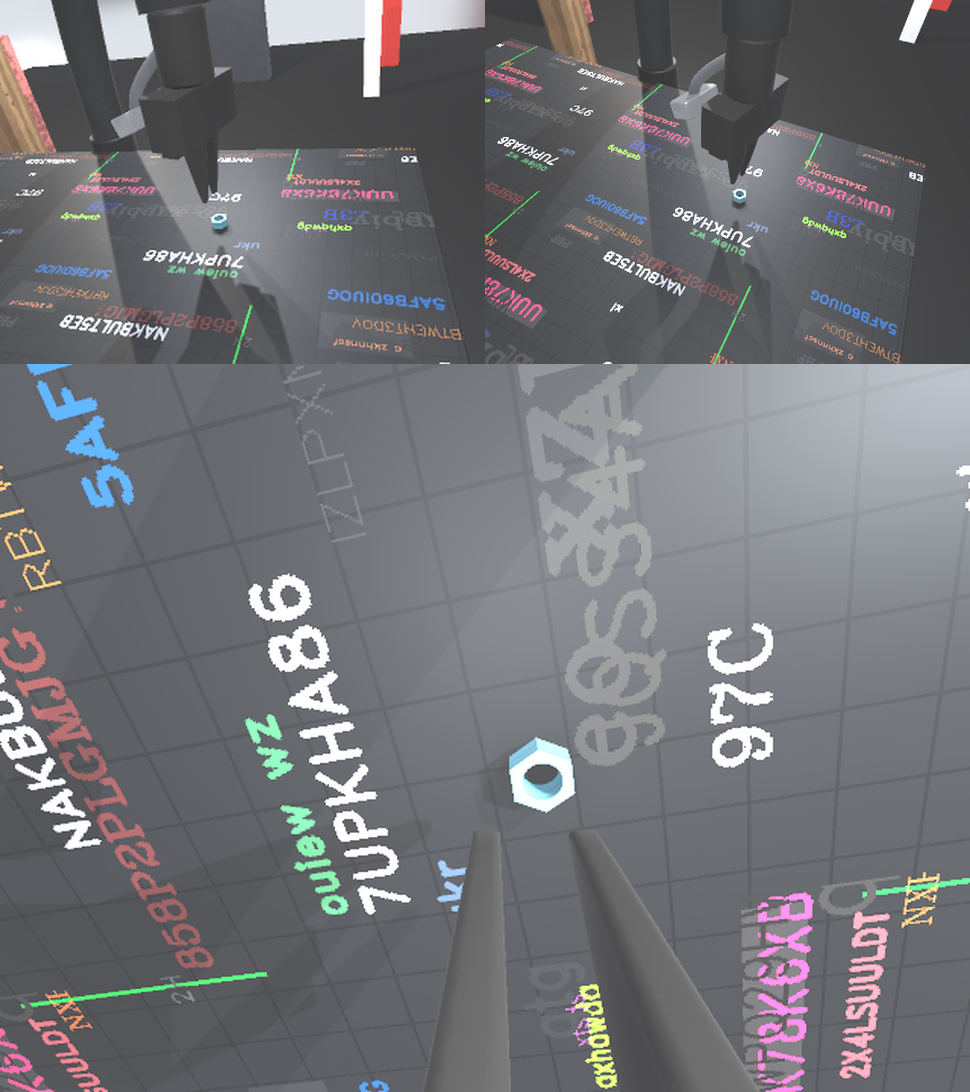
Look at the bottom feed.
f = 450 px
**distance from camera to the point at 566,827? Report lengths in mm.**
161mm

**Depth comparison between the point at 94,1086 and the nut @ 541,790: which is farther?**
the point at 94,1086

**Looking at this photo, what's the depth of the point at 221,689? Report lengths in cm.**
14.7cm

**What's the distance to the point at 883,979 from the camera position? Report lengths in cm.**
18.1cm

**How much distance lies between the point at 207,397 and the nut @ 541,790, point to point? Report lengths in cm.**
14.4cm

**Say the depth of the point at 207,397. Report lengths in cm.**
11.9cm

